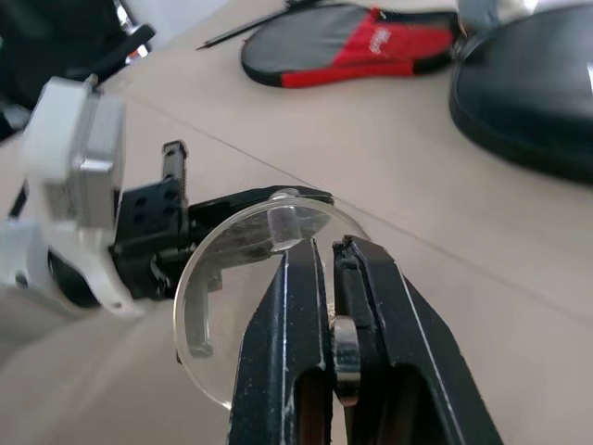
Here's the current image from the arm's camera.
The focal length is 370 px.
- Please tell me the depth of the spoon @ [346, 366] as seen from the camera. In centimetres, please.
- Approximately 5.8 cm.
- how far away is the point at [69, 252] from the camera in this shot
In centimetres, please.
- It's roughly 16.6 cm from the lens.
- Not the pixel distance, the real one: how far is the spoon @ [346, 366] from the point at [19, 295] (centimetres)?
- It's about 20.4 cm.
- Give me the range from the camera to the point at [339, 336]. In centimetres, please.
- The camera is 6.0 cm from the point at [339, 336].
